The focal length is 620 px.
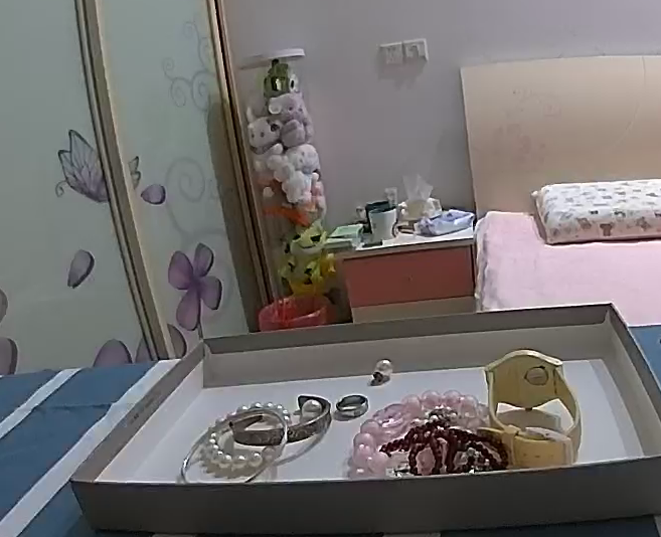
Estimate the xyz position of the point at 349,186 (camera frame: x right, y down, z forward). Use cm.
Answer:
(6.9, -32.0, 241.8)

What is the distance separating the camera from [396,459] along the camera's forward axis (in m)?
0.325

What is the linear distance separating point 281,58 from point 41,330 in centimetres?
134.4

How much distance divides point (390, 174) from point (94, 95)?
46.56 inches

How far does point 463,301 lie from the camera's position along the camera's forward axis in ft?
6.752

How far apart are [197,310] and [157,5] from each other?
1.040 metres

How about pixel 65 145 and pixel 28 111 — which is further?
pixel 65 145

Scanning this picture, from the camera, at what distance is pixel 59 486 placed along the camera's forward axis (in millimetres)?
384

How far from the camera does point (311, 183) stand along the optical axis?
2.270 meters

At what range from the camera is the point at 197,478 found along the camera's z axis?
36.1 cm

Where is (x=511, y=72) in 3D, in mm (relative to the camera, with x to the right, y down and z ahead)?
(625, -727, 2114)

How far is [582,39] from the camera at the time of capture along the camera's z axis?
206.2 cm

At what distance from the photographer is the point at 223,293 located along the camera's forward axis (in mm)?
2226

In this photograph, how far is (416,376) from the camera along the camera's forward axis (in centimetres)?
44.3

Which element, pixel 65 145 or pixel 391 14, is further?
pixel 391 14

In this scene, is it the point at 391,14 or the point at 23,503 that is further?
the point at 391,14

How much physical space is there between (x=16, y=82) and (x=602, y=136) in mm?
1868

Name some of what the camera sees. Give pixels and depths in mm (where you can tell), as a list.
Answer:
- pearl bracelet (232, 460)
- patterned pillow (625, 208): 1740 mm
- bed (595, 279): 1461 mm
